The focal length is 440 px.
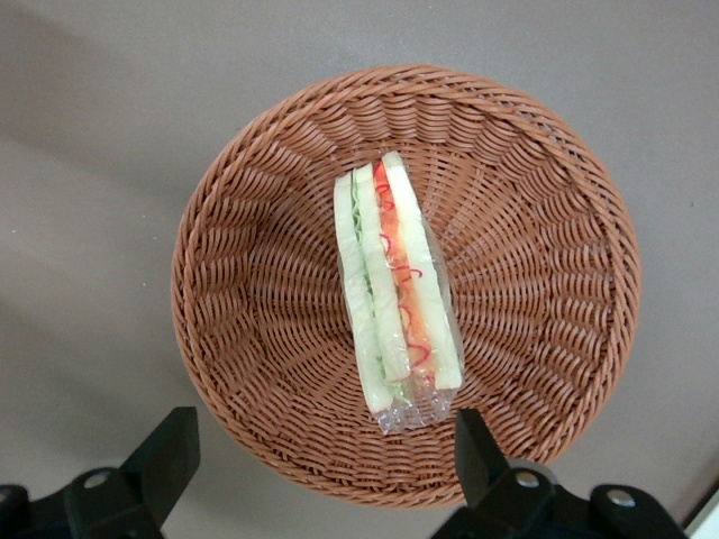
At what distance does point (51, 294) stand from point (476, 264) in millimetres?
327

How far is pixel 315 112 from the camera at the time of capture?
0.249 metres

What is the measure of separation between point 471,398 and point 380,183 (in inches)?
7.11

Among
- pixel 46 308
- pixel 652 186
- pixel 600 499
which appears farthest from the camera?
pixel 46 308

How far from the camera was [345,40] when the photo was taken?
0.284m

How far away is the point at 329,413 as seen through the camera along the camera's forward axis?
0.343m

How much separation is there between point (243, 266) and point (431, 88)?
0.174 meters

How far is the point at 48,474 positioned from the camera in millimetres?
385

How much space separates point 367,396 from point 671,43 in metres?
0.292

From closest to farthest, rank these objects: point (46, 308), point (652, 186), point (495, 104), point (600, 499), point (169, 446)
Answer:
1. point (600, 499)
2. point (169, 446)
3. point (495, 104)
4. point (652, 186)
5. point (46, 308)

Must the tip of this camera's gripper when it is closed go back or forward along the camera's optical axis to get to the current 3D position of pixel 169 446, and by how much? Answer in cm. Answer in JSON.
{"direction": "back", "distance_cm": 3.7}

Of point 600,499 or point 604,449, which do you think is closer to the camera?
point 600,499

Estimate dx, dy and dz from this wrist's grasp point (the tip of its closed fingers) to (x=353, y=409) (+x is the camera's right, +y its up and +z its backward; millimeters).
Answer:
(5, -52, -177)

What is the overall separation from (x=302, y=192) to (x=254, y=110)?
0.215 ft

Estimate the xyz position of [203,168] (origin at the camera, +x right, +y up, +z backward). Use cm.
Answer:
(-11.3, 7.6, -31.0)

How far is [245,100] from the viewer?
0.972 ft

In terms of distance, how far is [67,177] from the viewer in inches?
12.41

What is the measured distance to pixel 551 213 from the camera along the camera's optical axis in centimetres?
28.3

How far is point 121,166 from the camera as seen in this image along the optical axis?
1.022 feet

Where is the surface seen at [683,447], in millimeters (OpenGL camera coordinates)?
(261, -140, -353)

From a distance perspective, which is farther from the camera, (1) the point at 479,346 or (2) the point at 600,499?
(1) the point at 479,346

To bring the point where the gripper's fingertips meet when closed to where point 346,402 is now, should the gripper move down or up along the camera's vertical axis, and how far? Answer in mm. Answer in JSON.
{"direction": "down", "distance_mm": 46}

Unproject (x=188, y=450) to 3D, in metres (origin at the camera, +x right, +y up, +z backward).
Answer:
(-0.057, -0.057, -0.141)

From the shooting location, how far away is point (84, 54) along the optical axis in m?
0.293

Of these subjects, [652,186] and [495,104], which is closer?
[495,104]

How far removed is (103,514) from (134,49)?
301mm

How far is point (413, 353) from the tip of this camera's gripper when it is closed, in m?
0.059
